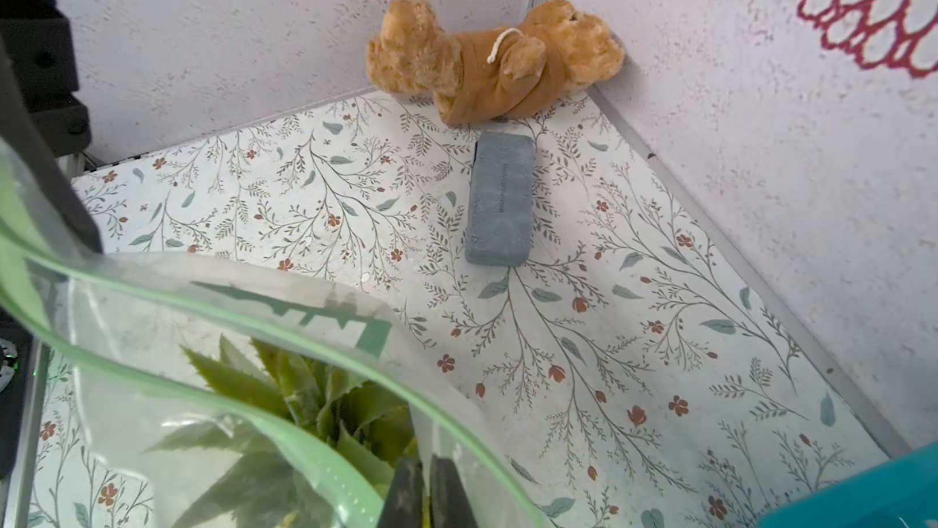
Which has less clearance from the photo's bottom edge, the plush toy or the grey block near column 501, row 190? the grey block
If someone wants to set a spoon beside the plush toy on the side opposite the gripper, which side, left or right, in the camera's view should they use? right
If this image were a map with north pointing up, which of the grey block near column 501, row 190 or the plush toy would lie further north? the plush toy
